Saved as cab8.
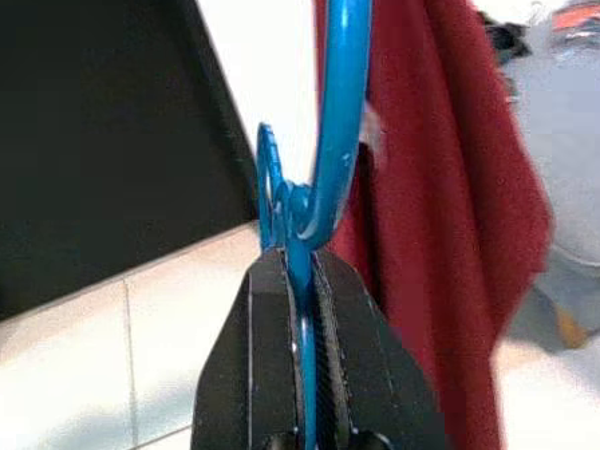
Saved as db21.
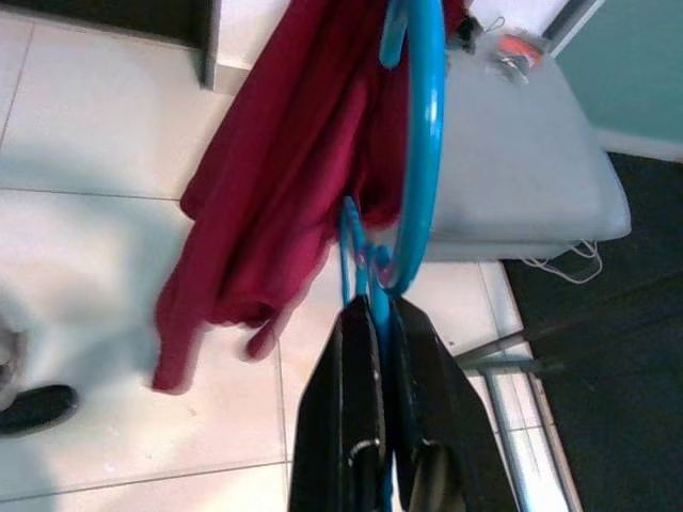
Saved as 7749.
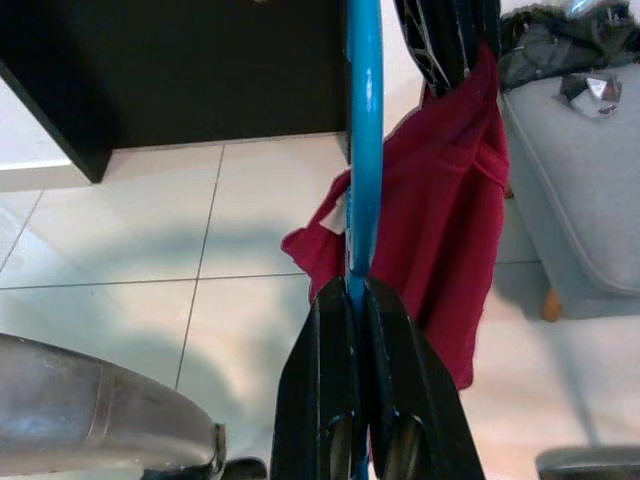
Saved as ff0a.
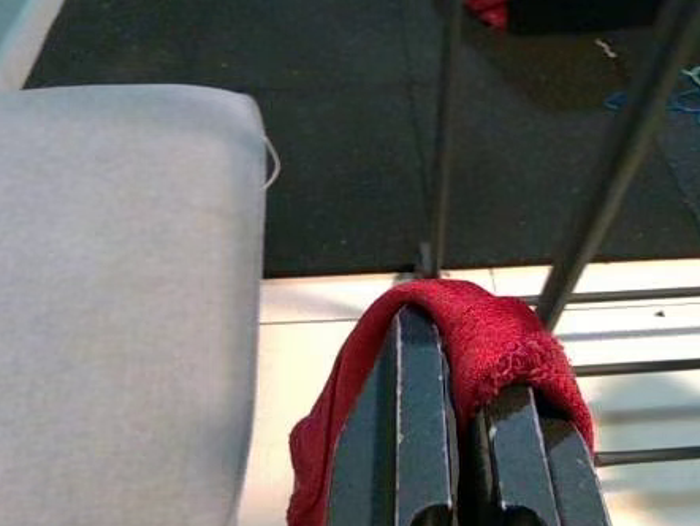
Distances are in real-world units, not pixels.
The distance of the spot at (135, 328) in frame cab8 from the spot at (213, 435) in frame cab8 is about 128.7 cm.
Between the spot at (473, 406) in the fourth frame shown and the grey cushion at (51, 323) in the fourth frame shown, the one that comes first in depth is the spot at (473, 406) in the fourth frame shown.
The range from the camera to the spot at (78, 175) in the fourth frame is 69.8 cm.
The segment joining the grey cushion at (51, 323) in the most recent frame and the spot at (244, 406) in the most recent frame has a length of 18.4 cm.
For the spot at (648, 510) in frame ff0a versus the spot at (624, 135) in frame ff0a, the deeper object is the spot at (648, 510) in frame ff0a.
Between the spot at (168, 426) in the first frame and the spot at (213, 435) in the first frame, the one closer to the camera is the spot at (213, 435) in the first frame.
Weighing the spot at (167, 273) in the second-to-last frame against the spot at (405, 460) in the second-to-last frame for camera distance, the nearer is the spot at (405, 460) in the second-to-last frame.
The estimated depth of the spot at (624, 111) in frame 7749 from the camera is 70.5 cm.
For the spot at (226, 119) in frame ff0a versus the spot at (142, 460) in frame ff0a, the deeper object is the spot at (226, 119) in frame ff0a.
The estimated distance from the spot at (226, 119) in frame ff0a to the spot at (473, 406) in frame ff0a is 73.1 cm.
